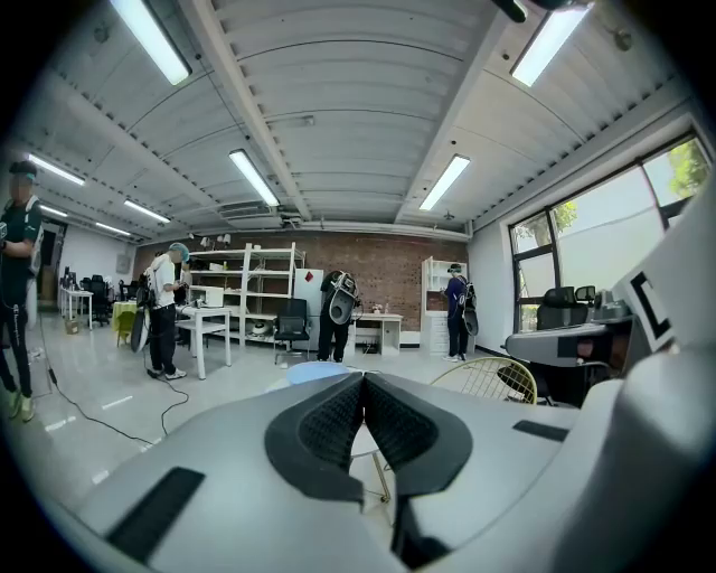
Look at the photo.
Quick one: pixel (293, 141) or pixel (432, 315), which is farther out from the camera?
pixel (432, 315)

Which of pixel (420, 146) and pixel (380, 283) is at the greater distance from the camera?
Pixel (380, 283) is the farther one.

Pixel (283, 256): less than 2 meters from camera?
Nope

Camera-to-pixel (473, 347) range?
2.78 meters, roughly.

Find the distance between pixel (401, 373) and the camera.
Around 2.08 meters.

